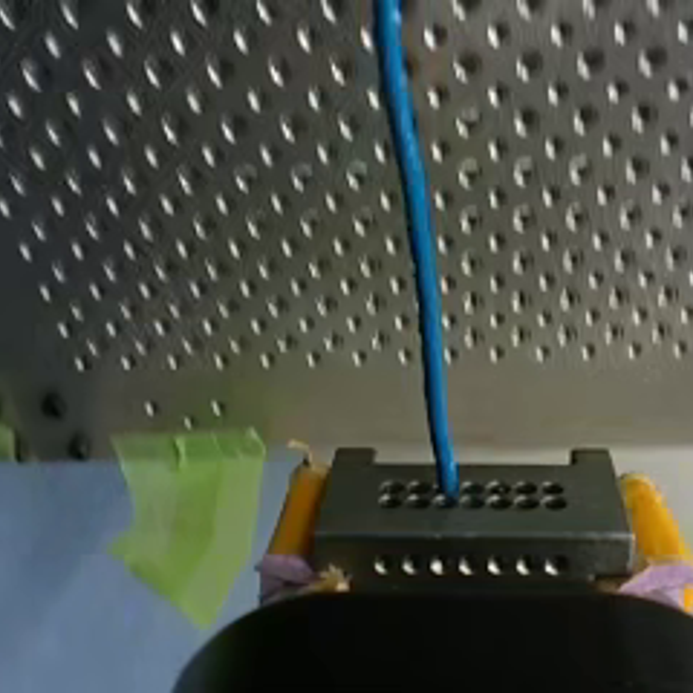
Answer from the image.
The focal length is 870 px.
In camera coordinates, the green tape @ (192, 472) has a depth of 43.2 centimetres.
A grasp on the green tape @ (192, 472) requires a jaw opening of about 5.9 centimetres.
